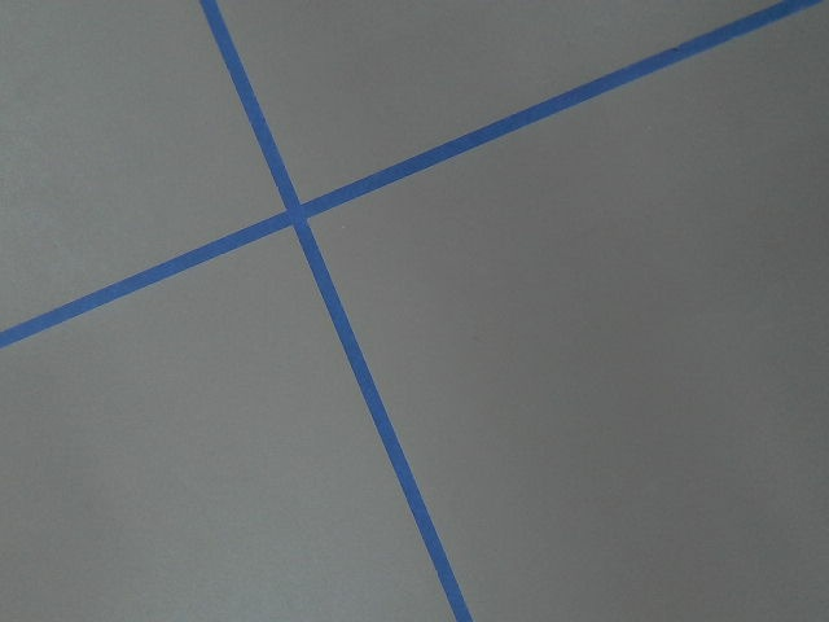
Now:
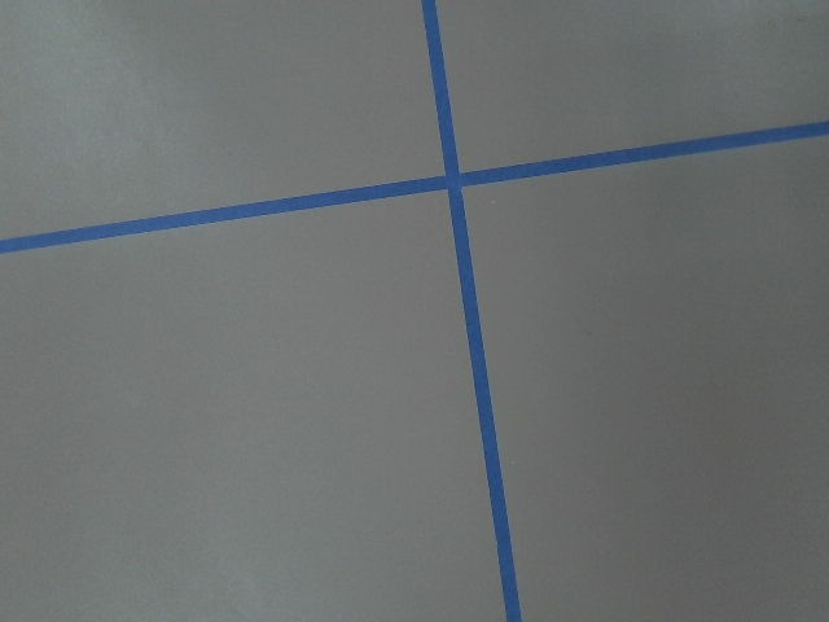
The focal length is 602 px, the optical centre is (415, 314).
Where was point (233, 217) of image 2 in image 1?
[78, 311]
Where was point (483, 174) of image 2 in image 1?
[325, 199]
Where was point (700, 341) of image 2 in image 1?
[590, 316]
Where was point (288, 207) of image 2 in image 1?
[132, 287]
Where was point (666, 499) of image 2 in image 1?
[594, 484]
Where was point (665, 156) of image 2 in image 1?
[509, 131]
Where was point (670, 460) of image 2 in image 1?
[589, 444]
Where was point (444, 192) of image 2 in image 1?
[290, 228]
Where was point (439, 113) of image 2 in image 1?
[262, 146]
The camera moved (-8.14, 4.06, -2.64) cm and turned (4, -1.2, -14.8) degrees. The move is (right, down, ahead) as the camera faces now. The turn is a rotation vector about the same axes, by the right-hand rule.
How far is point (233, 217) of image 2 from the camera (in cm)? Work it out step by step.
Same point in image 1: (78, 311)
Lens distortion: small
With the camera's turn undone = (78, 311) rotated by (-4, 1.2, 14.8) degrees = (102, 269)
Parallax in x = 102 - 233 = -131 px
Pixels from centre = 102 - 415 = -313 px
Depth = (focal length · move right - pixels from centre · move ahead) / parallax = (602 · (-8.14) - (-313) · (-2.64)) / (-131) = (-4900.28 - 826.32) / (-131) = -5726.6 / (-131) = 43.7 cm
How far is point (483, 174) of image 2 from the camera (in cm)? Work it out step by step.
Same point in image 1: (325, 199)
Lens distortion: small
With the camera's turn undone = (325, 199) rotated by (-4, 1.2, 14.8) degrees = (365, 225)
Parallax in x = 365 - 483 = -118 px
Pixels from centre = 365 - 415 = -50 px
Depth = (focal length · move right - pixels from centre · move ahead) / parallax = (602 · (-8.14) - (-50) · (-2.64)) / (-118) = (-4900.28 - 132) / (-118) = -5032.28 / (-118) = 42.6 cm
